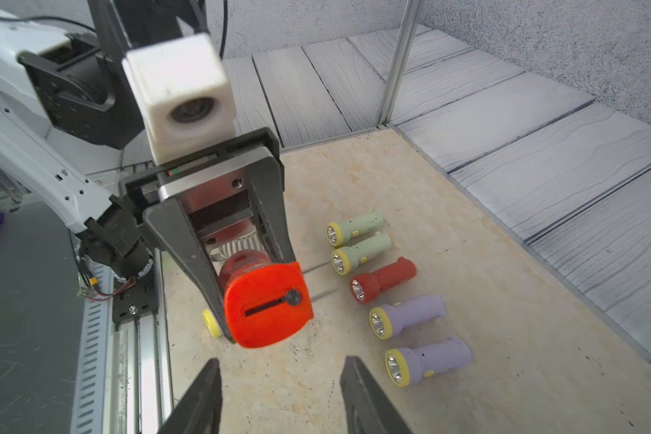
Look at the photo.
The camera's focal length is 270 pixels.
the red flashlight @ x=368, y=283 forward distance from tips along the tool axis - 29.3 cm
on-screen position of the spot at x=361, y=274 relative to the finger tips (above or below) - above
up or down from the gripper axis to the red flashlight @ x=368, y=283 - down
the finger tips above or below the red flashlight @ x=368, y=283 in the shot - below
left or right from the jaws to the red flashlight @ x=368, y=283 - right
